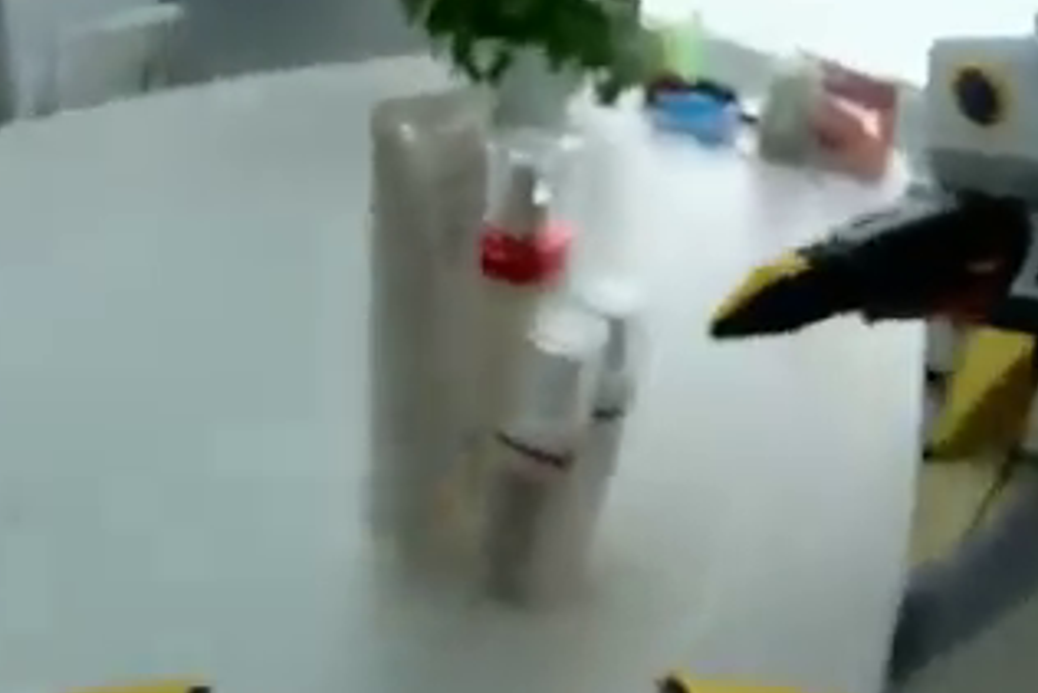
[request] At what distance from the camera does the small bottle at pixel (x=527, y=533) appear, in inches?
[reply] 9.8in.
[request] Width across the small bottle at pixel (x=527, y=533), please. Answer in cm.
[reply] 2.9cm.
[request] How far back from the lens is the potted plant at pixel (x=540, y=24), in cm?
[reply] 86.5cm.
